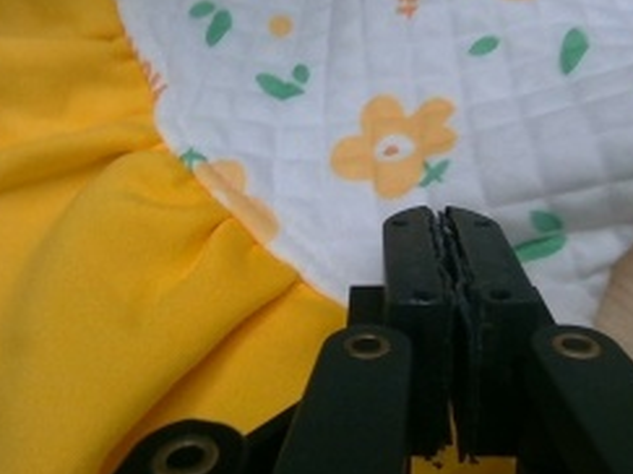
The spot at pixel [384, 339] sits 2.8 inches from the camera.
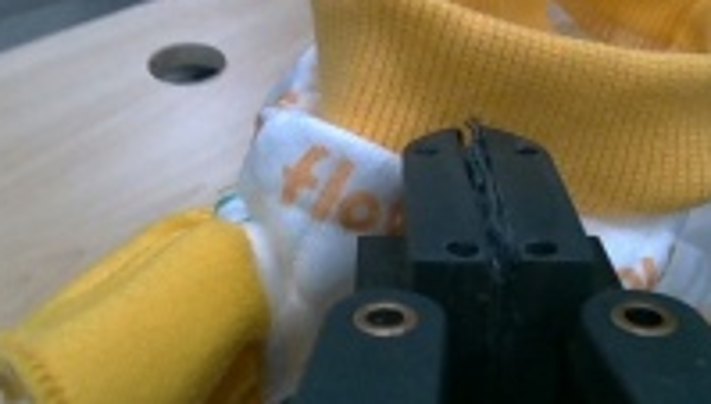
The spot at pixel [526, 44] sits 3.8 inches from the camera.
